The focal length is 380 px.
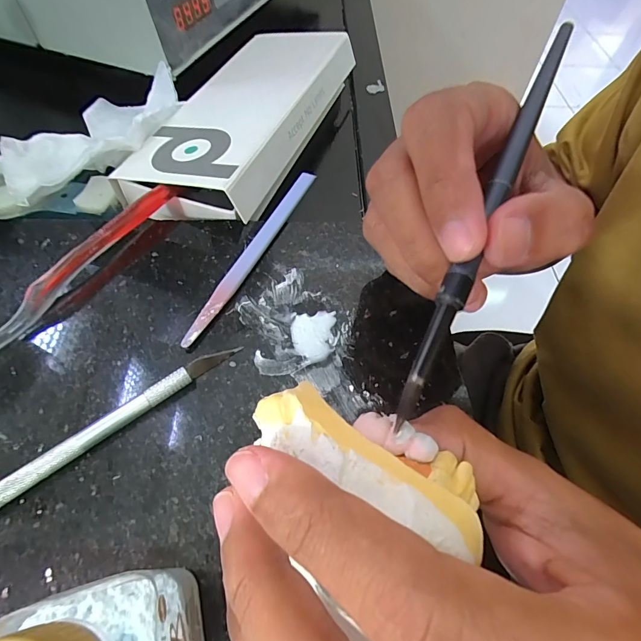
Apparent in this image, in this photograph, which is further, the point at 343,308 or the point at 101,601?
the point at 343,308

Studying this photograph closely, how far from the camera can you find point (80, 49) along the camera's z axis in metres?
0.302

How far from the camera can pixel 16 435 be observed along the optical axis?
6.21 inches

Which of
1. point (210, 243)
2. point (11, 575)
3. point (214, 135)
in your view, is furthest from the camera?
point (214, 135)

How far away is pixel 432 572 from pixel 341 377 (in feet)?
0.373

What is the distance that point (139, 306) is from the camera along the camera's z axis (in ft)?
0.631

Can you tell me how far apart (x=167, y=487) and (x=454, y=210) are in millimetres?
144

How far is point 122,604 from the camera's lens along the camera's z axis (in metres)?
0.107

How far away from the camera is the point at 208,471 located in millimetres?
152

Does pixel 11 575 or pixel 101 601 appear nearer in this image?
pixel 101 601

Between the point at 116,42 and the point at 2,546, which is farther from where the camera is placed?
the point at 116,42

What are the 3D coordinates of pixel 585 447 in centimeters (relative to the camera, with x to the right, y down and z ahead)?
(18.6, 8.9, 26.5)

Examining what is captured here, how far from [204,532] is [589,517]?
12.5 cm

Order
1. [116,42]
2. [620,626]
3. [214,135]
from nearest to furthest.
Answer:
[620,626], [214,135], [116,42]

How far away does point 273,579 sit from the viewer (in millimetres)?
76

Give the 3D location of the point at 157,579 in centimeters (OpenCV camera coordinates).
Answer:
(-4.9, 7.7, 11.3)

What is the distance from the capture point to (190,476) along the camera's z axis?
151mm

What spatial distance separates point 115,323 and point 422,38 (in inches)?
34.40

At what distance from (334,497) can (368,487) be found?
13 millimetres

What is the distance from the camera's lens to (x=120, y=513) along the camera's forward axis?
14.4cm

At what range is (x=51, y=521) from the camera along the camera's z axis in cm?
14.1

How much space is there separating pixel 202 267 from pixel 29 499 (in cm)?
12.4

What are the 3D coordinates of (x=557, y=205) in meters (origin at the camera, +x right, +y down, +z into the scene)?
(0.071, -0.034, 0.113)
